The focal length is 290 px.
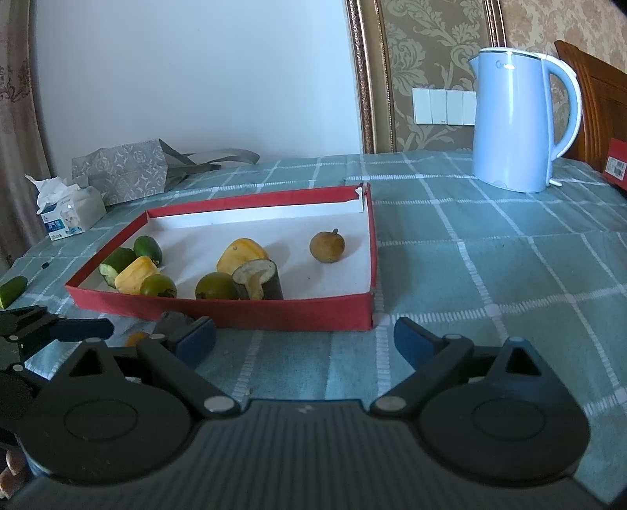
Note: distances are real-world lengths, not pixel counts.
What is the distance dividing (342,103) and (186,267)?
62.9 cm

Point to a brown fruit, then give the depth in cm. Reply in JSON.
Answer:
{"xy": [327, 247], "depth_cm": 26.0}

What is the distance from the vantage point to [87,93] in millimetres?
734

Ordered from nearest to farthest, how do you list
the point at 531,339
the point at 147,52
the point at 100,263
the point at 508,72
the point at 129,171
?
the point at 531,339
the point at 100,263
the point at 508,72
the point at 129,171
the point at 147,52

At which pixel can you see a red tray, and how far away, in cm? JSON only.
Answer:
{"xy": [274, 313], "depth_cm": 19.7}

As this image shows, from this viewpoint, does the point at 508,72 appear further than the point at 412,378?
Yes

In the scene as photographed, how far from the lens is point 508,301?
19.4cm

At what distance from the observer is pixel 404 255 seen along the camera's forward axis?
0.27 metres

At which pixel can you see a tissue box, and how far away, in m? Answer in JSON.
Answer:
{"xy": [71, 214], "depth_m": 0.446}

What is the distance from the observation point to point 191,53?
0.67 meters

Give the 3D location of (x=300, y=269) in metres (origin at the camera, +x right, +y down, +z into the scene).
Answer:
(-0.003, 0.019, 0.270)

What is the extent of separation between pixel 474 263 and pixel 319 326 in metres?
0.16

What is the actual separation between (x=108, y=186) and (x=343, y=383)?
64.5 cm

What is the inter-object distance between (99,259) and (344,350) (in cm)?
30.8

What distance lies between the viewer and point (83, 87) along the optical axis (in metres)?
0.72

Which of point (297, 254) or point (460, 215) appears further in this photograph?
point (460, 215)

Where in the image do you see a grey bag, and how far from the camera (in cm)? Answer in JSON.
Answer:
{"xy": [120, 173], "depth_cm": 54.4}

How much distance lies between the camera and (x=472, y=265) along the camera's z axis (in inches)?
9.53

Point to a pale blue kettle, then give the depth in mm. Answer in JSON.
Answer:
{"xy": [517, 122], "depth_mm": 334}

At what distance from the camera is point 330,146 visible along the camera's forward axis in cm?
78.1

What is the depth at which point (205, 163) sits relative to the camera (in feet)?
2.15

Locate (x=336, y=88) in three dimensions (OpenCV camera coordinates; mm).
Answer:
(85, -430, 696)
